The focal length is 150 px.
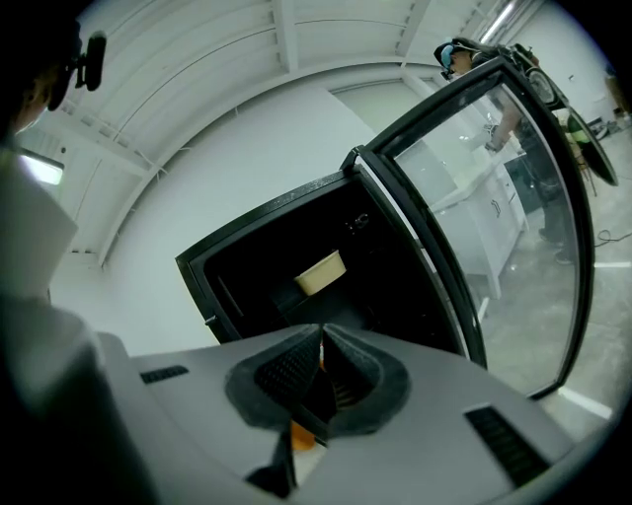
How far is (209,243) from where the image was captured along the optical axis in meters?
0.186

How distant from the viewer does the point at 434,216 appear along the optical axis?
21.6 centimetres

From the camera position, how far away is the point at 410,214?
0.218 metres

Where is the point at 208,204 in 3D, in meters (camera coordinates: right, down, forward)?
(-0.923, -0.394, 1.044)

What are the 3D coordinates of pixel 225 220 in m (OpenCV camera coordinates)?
(-0.739, -0.248, 1.045)

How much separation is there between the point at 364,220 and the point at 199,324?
1.500 meters

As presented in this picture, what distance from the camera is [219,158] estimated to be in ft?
3.523

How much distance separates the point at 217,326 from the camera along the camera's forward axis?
17.0cm

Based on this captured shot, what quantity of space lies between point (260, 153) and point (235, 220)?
1247mm

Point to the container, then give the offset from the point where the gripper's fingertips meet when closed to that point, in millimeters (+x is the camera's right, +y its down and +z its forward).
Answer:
(322, 274), offset (12, -9, 179)

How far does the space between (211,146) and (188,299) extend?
1.441 metres

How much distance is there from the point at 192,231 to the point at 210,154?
29.60 inches

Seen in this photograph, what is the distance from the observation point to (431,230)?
214 mm

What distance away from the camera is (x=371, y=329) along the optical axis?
1.724 ft

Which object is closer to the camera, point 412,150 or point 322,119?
point 412,150

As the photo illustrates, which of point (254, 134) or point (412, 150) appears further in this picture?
point (254, 134)

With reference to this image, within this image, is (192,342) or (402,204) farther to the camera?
(192,342)

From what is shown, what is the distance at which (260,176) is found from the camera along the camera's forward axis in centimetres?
107.0
